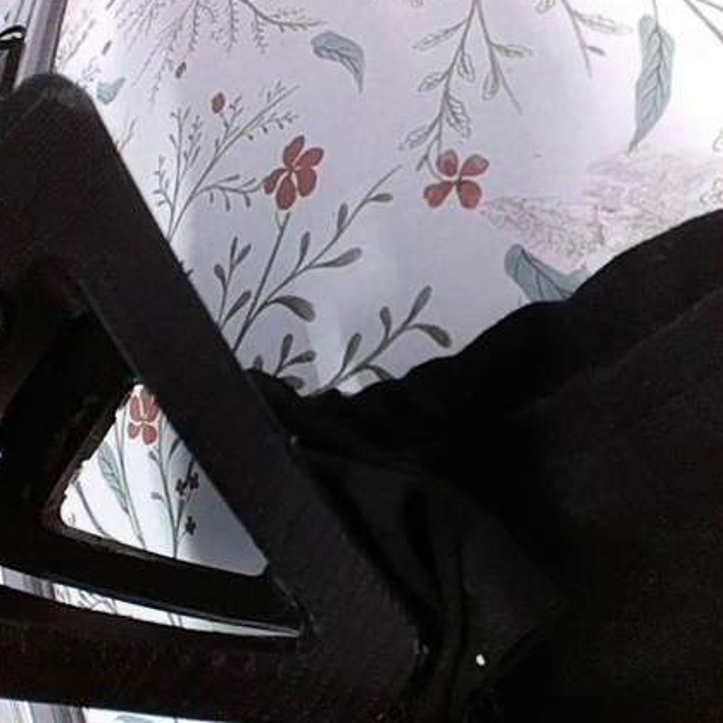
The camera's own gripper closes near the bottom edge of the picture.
<question>Is the black fabric at column 675, row 499 less than 0.03 m away from the gripper tips or not? Format: JSON</question>
<answer>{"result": false}</answer>
